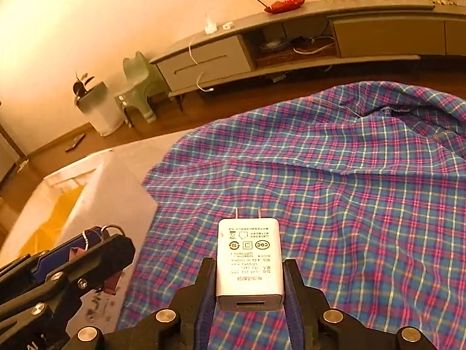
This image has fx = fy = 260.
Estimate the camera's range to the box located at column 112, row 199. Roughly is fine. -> Along the camera's viewing axis, the box located at column 112, row 199 is 12 inches out.
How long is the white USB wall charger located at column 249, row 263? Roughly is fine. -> Measured end to end, the white USB wall charger located at column 249, row 263 is approximately 2 inches.
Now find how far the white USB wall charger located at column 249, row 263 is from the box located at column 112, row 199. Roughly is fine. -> A string stretched from the box located at column 112, row 199 to the white USB wall charger located at column 249, row 263 would measure 10 inches.
